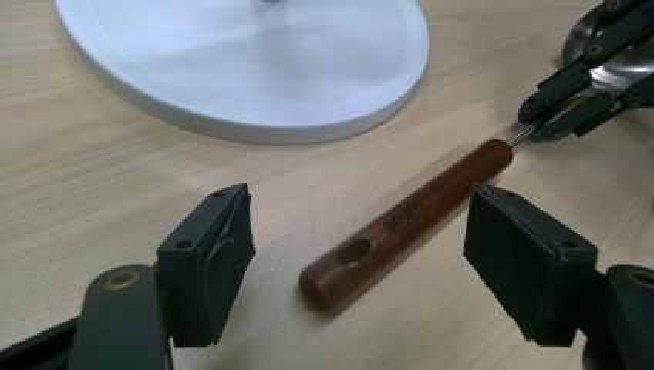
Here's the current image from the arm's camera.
Depth reading at the brown wooden handle at (409, 221)?
Answer: 13.6 cm
Judge whether the spot at pixel (327, 298) lies more than 20 cm away from the camera. (Y/N)
Answer: N
Estimate depth: the spot at pixel (508, 127).
Answer: 20.2 cm
Give an estimate of the distance between the brown wooden handle at (409, 221) and the spot at pixel (122, 339).
Answer: 10.9 cm
